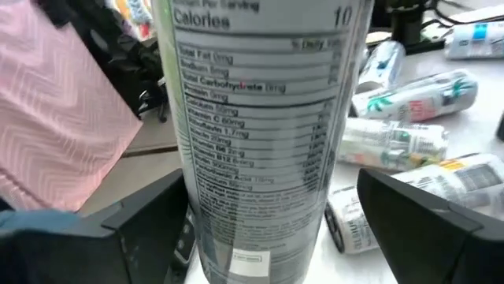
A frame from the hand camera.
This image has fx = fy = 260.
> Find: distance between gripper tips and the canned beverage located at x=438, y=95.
The Euclidean distance from the gripper fingertips to the canned beverage located at x=438, y=95 is 31.8 centimetres.
